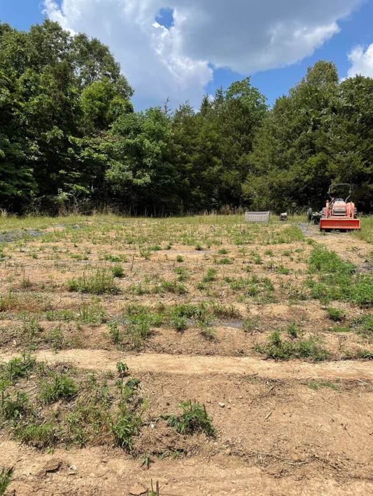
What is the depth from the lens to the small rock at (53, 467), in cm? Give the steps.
Opposite edges: (42, 470), (62, 461)
Real size across the view ≈ 13.9 cm
Size in pixels = √((62 − 42)² + (470 − 461)²) = 22 px
Focal length ≈ 320 px
Distance from the camera = focal length × real size ÷ size in pixels = 320 × 13.9 ÷ 22 = 202.2 cm
